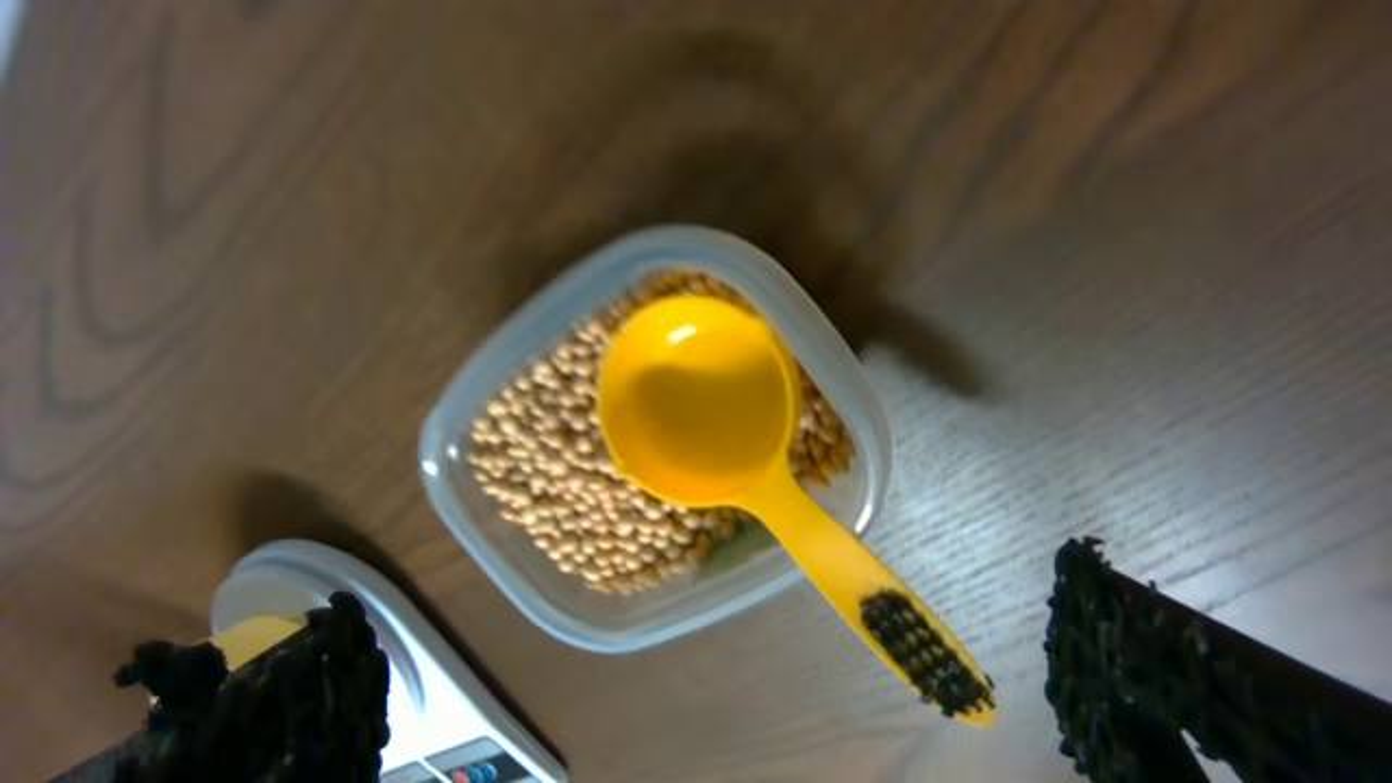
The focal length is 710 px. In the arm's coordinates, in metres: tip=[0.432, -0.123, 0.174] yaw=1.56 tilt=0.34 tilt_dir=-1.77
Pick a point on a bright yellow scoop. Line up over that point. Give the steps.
Bright yellow scoop: pixel (699, 370)
Spot straight below the gripper: (828, 372)
Offset right in the picture ≈ -0.043 m
Offset up in the picture ≈ -0.010 m
Picture right, in the arm's axes = (cos(yaw), sin(yaw)) = (cos(1.56), sin(1.56)) = (0.011, 1.000)
Picture up, in the arm's axes = (-sin(yaw), cos(yaw)) = (-1.000, 0.011)
Move = offset right * picture right + offset up * picture up = -0.043 * (0.011, 1.000) + (-0.010) * (-1.000, 0.011) = (0.010, -0.043) m
New position = tip + move = (0.432, -0.123) + (0.010, -0.043) = (0.442, -0.166) m
Length of the move = sqrt(0.010^2 + (-0.043)^2) = 0.044 m
Lined up before the move (within 0.02 m)? 0.044 >= 0.02, so no
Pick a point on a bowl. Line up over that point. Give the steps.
Bowl: pixel (597, 620)
Spot straight below the gripper: (828, 372)
Offset right in the picture ≈ -0.081 m
Offset up in the picture ≈ -0.114 m
Picture right, in the arm's axes = (cos(yaw), sin(yaw)) = (cos(1.56), sin(1.56)) = (0.011, 1.000)
Picture up, in the arm's axes = (-sin(yaw), cos(yaw)) = (-1.000, 0.011)
Move = offset right * picture right + offset up * picture up = -0.081 * (0.011, 1.000) + (-0.114) * (-1.000, 0.011) = (0.113, -0.082) m
New position = tip + move = (0.432, -0.123) + (0.113, -0.082) = (0.545, -0.205) m
Length of the move = sqrt(0.113^2 + (-0.082)^2) = 0.140 m
Lined up before the move (within 0.02 m)? 0.140 >= 0.02, so no
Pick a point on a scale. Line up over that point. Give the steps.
Scale: pixel (462, 742)
Spot straight below the gripper: (828, 372)
Offset right in the picture ≈ -0.204 m
Offset up in the picture ≈ -0.277 m
Picture right, in the arm's axes = (cos(yaw), sin(yaw)) = (cos(1.56), sin(1.56)) = (0.011, 1.000)
Picture up, in the arm's axes = (-sin(yaw), cos(yaw)) = (-1.000, 0.011)
Move = offset right * picture right + offset up * picture up = -0.204 * (0.011, 1.000) + (-0.277) * (-1.000, 0.011) = (0.275, -0.207) m
New position = tip + move = (0.432, -0.123) + (0.275, -0.207) = (0.707, -0.330) m
Length of the move = sqrt(0.275^2 + (-0.207)^2) = 0.344 m
Lined up before the move (within 0.02 m)? 0.344 >= 0.02, so no
